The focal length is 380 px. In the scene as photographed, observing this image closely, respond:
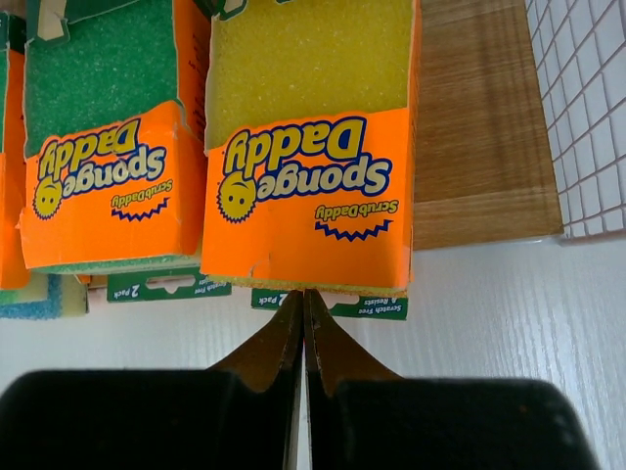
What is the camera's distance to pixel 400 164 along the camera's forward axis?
0.352 feet

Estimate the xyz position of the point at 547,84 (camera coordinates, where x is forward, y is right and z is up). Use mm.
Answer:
(148, 92, 60)

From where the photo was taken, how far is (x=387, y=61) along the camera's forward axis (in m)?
0.110

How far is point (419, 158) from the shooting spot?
0.159 m

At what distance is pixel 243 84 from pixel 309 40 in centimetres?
2.5

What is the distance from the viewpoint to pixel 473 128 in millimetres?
152

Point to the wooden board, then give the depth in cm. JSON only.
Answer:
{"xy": [480, 127], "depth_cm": 15.2}

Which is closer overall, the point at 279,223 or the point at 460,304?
the point at 279,223

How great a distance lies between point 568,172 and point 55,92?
0.660ft

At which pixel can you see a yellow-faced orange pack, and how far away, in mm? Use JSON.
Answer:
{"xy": [311, 147], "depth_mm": 115}

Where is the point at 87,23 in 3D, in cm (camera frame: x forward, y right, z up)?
(14.2, -8.5, 8.1)

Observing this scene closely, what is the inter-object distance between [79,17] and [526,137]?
0.578 feet

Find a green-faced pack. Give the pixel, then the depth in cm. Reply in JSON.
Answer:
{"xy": [103, 147], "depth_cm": 13.7}

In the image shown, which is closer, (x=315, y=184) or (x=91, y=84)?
(x=315, y=184)

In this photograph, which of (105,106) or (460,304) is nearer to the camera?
(105,106)

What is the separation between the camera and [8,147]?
0.152 m

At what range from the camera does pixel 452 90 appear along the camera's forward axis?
155mm

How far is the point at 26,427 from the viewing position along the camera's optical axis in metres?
0.031

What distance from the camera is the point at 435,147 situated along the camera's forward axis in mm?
156

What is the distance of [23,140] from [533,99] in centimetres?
20.6
